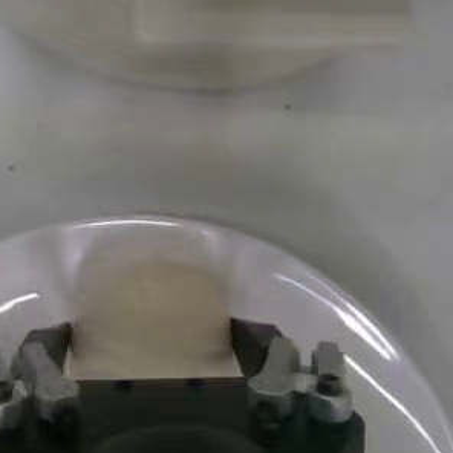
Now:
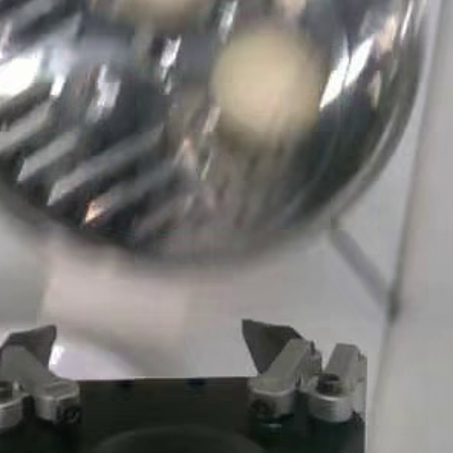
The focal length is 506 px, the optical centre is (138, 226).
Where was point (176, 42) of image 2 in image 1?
out of view
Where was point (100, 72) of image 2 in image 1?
out of view
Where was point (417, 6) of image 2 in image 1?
out of view
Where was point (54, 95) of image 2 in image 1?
out of view
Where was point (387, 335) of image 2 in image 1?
out of view
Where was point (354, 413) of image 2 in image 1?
on the gripper
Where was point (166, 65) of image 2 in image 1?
out of view
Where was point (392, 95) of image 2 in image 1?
out of view
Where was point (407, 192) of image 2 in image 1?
out of view
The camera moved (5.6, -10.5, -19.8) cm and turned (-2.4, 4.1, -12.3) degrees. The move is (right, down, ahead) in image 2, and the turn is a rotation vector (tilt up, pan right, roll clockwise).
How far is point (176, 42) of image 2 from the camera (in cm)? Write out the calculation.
Match in image 1: out of view, so can't triangulate
Depth by eye ≈ 35.1 cm
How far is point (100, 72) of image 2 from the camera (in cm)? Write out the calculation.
Match in image 1: out of view, so can't triangulate
Depth by eye ≈ 34.1 cm
